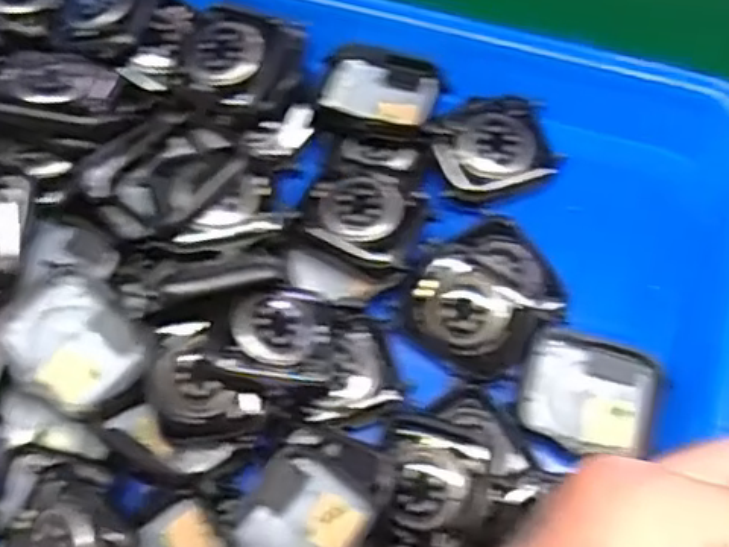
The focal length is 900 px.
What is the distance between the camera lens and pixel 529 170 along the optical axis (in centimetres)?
32.3

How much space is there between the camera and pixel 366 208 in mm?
305

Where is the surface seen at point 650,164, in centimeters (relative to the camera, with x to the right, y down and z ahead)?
(10.1, -3.9, 32.1)

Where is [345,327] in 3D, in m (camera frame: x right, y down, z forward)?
(-0.006, 0.018, 0.302)

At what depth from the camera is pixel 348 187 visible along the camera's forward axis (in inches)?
12.20

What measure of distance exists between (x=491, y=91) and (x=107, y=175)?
0.141 m

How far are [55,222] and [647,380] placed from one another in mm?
206

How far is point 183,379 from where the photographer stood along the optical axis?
0.920 ft

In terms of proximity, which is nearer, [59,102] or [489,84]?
[59,102]

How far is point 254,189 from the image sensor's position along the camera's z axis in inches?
11.85

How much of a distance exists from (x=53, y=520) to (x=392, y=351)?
0.387 ft

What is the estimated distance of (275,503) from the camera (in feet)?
0.926

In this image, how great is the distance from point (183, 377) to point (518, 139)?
143 mm

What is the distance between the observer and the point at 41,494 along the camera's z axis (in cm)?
27.3

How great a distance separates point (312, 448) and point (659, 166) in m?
0.156

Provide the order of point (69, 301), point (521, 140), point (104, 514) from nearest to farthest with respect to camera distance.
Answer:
point (104, 514) → point (69, 301) → point (521, 140)

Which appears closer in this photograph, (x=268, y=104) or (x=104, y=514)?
(x=104, y=514)

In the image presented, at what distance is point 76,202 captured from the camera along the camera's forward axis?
30.5cm

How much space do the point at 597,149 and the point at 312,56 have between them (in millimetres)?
111

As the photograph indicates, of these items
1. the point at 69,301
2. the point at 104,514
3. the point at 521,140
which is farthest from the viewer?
the point at 521,140

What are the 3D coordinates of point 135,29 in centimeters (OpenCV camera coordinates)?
(-8.2, -8.7, 32.0)

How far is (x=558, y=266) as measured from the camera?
12.86 inches
